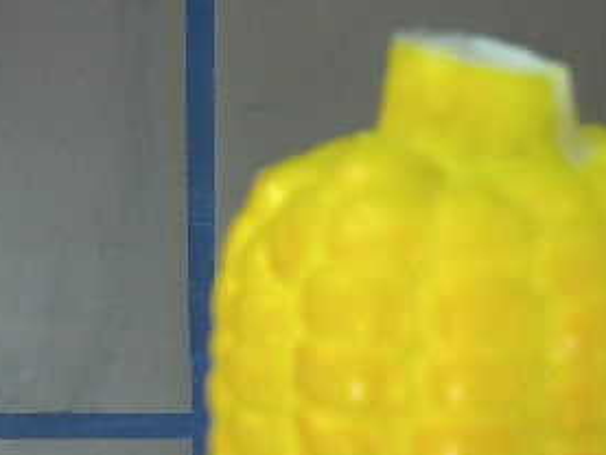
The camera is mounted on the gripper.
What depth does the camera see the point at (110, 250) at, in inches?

The point at (110, 250) sits about 15 inches away.

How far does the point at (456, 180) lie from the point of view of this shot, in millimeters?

Estimated at 108 millimeters.

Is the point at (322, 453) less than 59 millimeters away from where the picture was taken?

no

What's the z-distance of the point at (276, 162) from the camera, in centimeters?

Roughly 37 centimeters.

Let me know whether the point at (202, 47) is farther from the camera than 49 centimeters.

no

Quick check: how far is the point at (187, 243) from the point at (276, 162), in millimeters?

About 44 millimeters.

